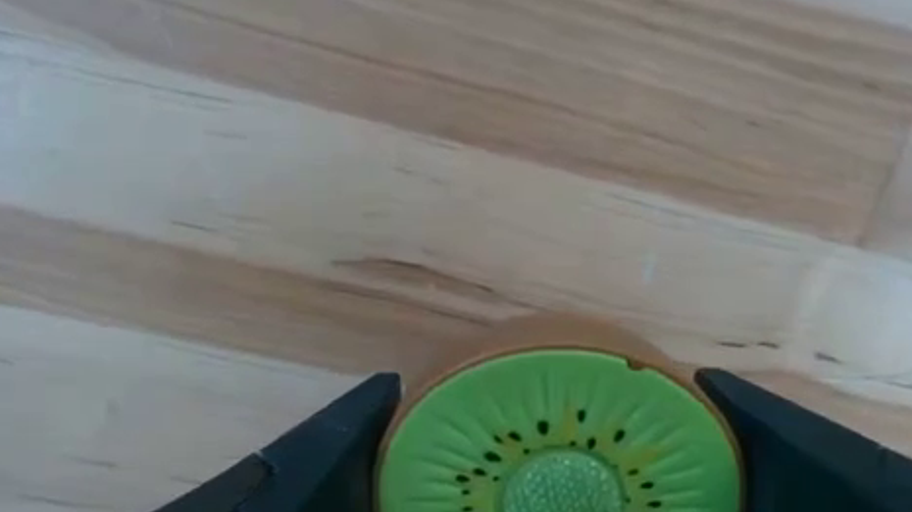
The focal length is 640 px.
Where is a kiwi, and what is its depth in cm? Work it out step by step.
Location: (559, 471)
Endpoints: (379, 491), (740, 491)
Apparent size = 740 - 379 = 361 px
Real size: about 4.7 cm
Distance from the camera = focal length * real size / apparent size = 640 * 4.7 / 361 = 8.3 cm
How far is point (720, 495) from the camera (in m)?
0.082
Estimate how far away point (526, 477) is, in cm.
8.0
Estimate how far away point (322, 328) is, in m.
0.107
